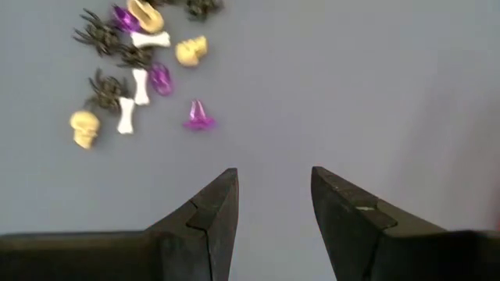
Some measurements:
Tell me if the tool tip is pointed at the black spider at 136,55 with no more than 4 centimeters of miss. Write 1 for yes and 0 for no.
0
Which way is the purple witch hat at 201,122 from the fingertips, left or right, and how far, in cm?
Approximately 4.5 centimeters to the left.
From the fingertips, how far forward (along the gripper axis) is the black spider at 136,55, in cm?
9.3 centimeters ahead.
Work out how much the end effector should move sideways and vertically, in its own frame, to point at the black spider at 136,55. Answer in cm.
Move 9.1 centimeters to the left and 5.0 centimeters up.
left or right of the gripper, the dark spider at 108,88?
For the dark spider at 108,88, it's left.
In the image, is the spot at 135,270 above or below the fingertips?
The spot at 135,270 appears below the fingertips in the image.
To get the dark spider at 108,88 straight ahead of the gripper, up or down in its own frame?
In the gripper frame, pointing straight at the dark spider at 108,88 requires the gripper to move up.
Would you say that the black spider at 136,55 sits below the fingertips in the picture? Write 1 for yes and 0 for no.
0.
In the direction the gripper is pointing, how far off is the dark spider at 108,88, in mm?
Estimated 83 millimeters.
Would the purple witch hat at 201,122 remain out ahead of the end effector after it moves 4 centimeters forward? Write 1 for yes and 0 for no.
1
